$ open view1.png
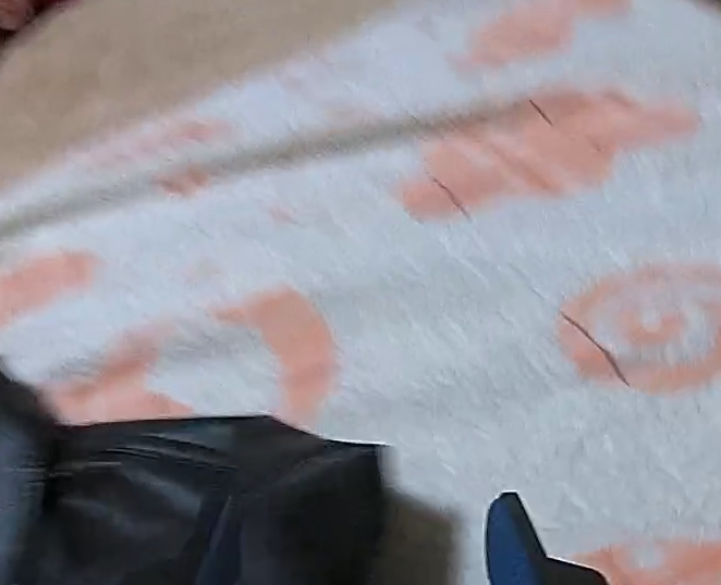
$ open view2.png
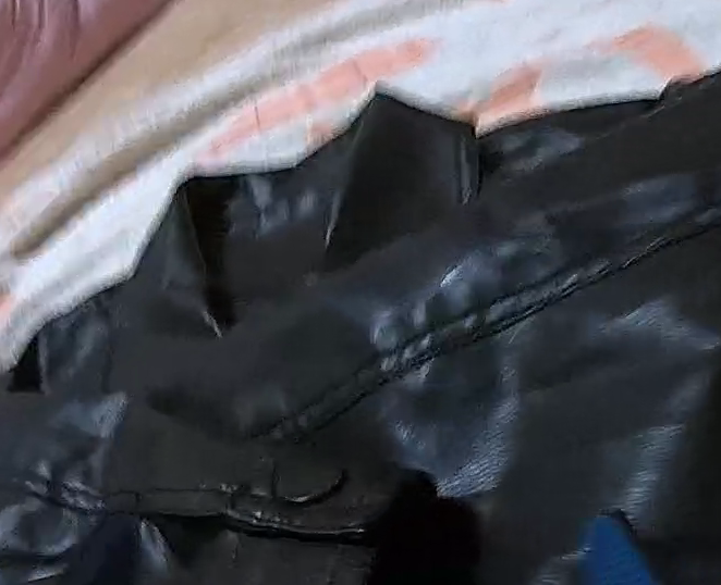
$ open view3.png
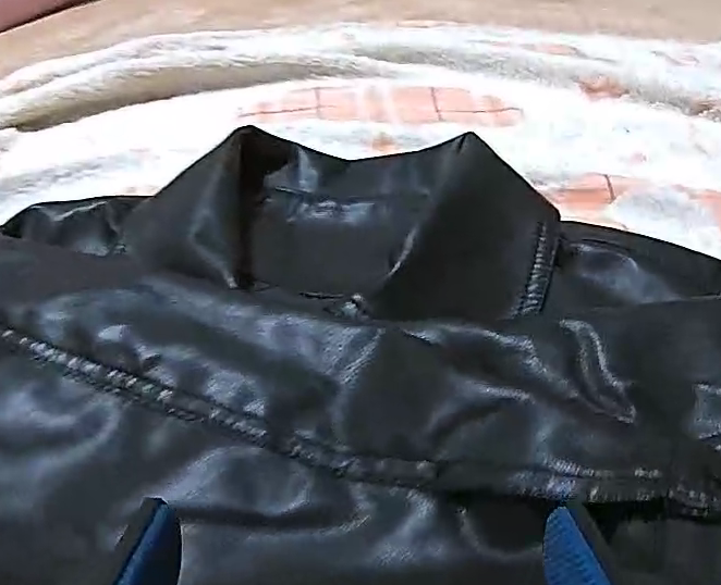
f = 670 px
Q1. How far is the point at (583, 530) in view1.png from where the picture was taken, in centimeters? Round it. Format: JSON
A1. {"estimate_cm": 17}

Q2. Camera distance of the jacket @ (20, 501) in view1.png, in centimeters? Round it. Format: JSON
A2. {"estimate_cm": 21}

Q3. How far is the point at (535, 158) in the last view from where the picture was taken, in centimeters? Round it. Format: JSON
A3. {"estimate_cm": 37}

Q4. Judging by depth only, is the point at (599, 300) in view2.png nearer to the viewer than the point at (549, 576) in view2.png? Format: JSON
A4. {"estimate": false}

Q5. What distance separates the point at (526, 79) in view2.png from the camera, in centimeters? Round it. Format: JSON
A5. {"estimate_cm": 33}

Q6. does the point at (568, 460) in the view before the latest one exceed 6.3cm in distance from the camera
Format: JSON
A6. {"estimate": true}

